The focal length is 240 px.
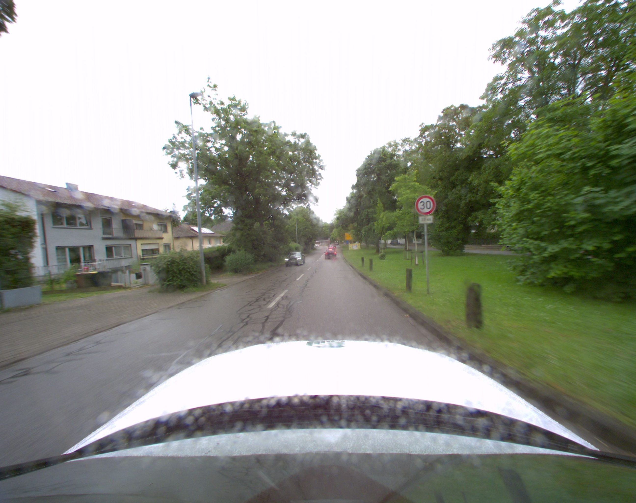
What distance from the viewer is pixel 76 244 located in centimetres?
2002

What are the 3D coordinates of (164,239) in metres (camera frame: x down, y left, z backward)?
(-1.52, 21.93, -33.08)

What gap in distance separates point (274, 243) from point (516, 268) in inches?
882

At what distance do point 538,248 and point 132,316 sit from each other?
37.8 ft

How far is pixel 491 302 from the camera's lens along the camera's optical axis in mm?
5797

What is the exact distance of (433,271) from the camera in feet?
42.5

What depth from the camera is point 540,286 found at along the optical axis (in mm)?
7794

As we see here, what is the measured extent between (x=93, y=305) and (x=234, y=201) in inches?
481

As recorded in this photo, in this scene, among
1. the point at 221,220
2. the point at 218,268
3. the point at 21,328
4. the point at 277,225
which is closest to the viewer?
the point at 21,328

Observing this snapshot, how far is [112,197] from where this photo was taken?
30.8m

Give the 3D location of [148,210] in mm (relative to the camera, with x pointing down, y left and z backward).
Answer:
(-4958, 22073, -30248)

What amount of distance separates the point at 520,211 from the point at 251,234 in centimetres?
1664

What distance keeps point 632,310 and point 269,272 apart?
56.0 ft

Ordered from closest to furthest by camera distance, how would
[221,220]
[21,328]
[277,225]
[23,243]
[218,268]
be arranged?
[21,328] → [23,243] → [218,268] → [221,220] → [277,225]

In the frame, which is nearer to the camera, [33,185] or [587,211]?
[587,211]

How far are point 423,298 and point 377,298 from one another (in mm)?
1420

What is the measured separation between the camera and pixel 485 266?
1423cm

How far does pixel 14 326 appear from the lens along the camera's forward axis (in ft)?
18.3

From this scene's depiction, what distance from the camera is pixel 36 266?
784 cm

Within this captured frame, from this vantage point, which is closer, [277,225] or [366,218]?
[277,225]

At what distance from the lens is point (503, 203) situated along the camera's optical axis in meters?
10.4

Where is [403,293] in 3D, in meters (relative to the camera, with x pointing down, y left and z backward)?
(1.25, -2.33, -6.86)

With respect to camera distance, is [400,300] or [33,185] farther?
[33,185]
